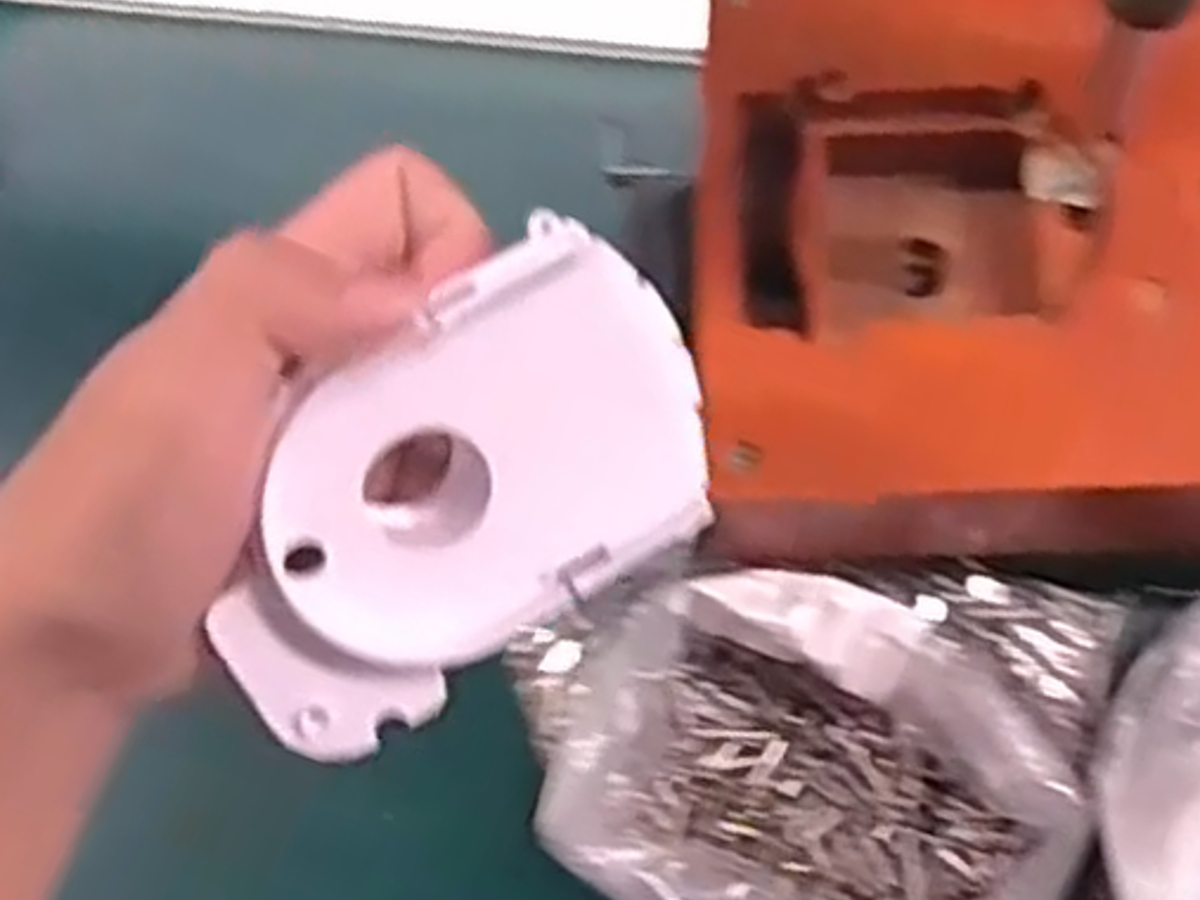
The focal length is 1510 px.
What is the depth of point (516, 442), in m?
0.277
